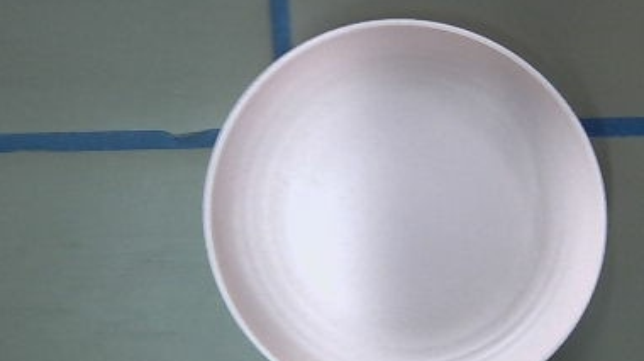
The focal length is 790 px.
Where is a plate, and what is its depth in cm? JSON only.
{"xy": [402, 211], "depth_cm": 40.9}
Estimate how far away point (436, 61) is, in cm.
38.8
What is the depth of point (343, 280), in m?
0.415
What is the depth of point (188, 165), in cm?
41.1
